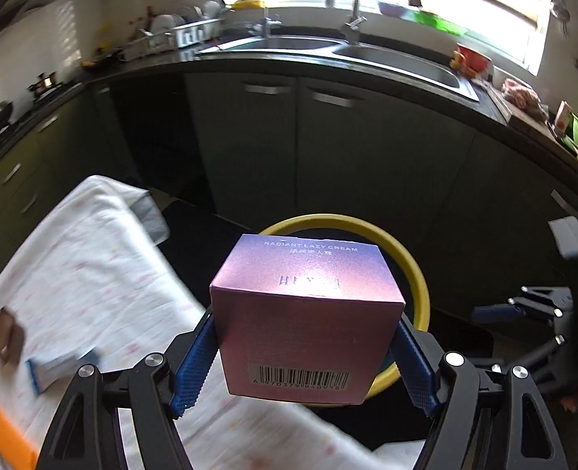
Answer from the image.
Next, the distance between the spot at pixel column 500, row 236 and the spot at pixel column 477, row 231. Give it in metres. 0.070 m.
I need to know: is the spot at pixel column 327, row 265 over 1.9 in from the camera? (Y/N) Y.
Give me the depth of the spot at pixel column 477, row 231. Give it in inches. 20.6 in.
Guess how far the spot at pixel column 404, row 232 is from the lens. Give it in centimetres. 67.0 cm.
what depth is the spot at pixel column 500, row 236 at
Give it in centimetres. 48.8 cm.
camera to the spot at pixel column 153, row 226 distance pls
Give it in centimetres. 47.6 cm.
